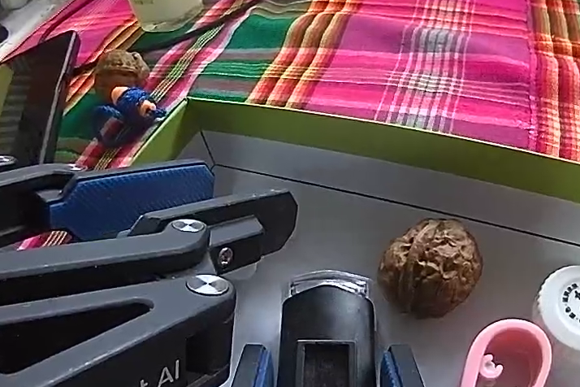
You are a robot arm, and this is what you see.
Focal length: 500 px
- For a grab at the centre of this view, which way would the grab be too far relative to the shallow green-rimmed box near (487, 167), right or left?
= left
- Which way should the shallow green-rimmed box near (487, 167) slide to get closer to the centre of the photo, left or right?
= left
